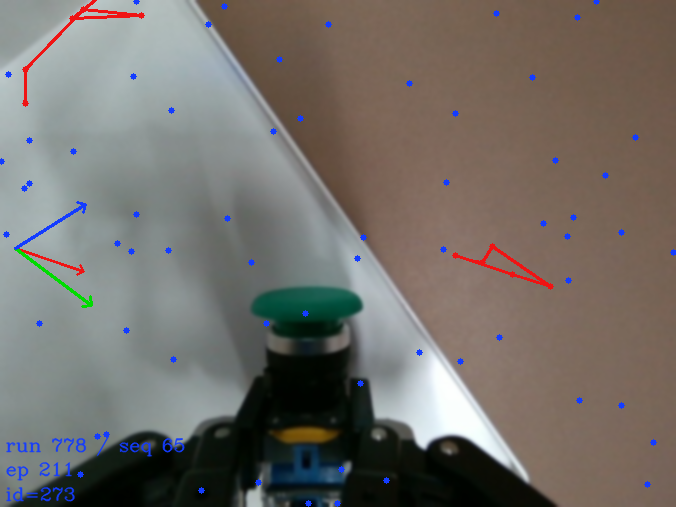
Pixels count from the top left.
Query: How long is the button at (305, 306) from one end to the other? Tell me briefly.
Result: Looks like 3.5 cm.
